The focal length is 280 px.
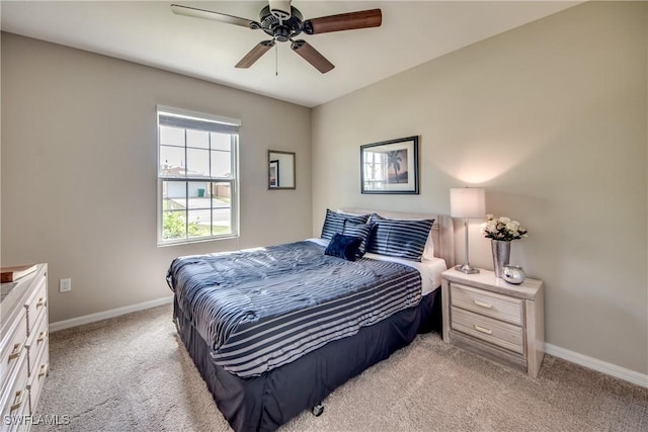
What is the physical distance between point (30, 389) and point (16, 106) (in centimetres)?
238

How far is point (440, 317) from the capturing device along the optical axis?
2641 mm

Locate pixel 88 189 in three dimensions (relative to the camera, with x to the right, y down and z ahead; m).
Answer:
(-2.32, -0.26, 2.75)

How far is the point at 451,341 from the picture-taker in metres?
2.38

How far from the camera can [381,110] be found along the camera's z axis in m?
3.46

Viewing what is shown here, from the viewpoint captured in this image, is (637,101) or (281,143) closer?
(637,101)

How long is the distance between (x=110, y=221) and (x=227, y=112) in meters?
1.83

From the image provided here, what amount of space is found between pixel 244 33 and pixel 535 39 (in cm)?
240

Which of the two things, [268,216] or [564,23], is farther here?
[268,216]

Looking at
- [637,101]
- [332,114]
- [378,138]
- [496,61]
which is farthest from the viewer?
[332,114]

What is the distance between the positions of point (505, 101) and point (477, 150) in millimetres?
446

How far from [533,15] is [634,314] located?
231 centimetres

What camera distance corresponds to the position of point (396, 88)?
3277 millimetres

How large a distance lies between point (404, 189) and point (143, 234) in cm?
297

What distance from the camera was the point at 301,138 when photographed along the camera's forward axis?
174 inches

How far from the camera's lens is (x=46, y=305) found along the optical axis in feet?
6.25

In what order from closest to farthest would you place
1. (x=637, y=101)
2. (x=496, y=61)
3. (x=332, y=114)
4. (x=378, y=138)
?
(x=637, y=101) → (x=496, y=61) → (x=378, y=138) → (x=332, y=114)

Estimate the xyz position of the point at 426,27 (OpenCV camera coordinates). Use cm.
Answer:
(87, -159, 235)

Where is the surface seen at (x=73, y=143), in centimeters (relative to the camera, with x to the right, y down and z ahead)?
(-240, -70, 267)

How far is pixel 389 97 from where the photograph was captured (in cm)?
335

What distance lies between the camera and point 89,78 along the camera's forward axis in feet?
8.95

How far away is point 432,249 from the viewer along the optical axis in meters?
2.84

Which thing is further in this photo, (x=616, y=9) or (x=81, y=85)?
(x=81, y=85)
